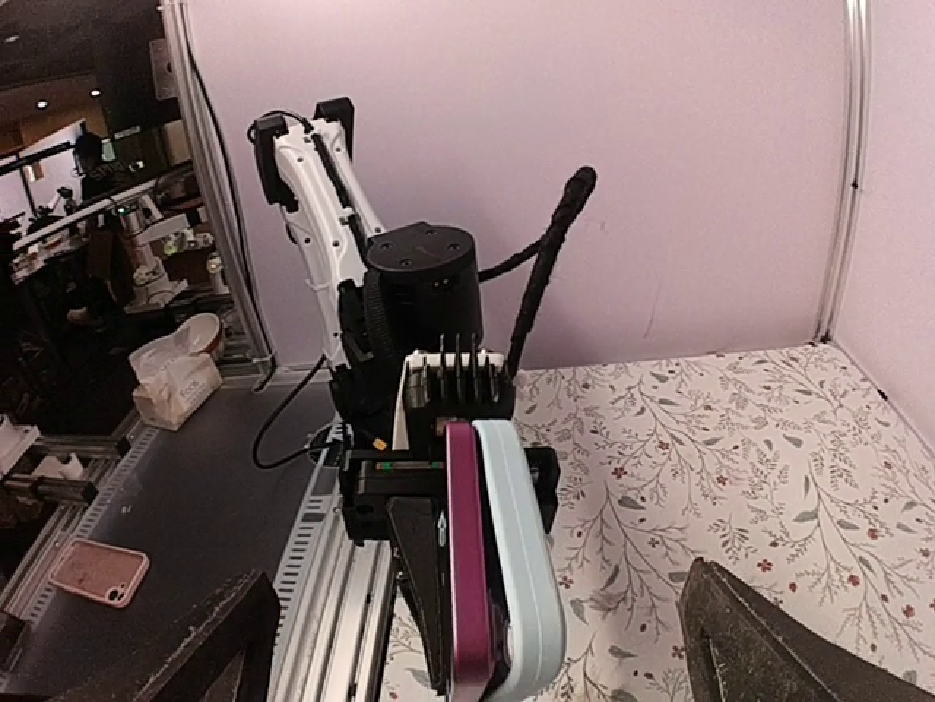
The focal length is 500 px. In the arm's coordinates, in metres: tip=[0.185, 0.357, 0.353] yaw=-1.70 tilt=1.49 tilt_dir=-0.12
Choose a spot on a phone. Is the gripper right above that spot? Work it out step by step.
Phone: at (468, 562)
Where the gripper would land: (476, 602)
Offset right in the image ≈ -0.001 m
Offset up in the image ≈ 0.008 m
Image right, in the arm's axes = (cos(yaw), sin(yaw)) = (cos(-1.70), sin(-1.70)) = (-0.129, -0.992)
Image up, in the arm's axes = (-sin(yaw), cos(yaw)) = (0.992, -0.129)
Move = offset right × image right + offset up × image up = -0.001 × (-0.129, -0.992) + 0.008 × (0.992, -0.129) = (0.008, 0.000) m
Goal = tip + move = (0.185, 0.357) + (0.008, 0.000) = (0.193, 0.357) m
Distance to move = √(0.008² + 0.000²) = 0.008 m
Lined up (within 0.02 m)? 0.008 < 0.02, so yes
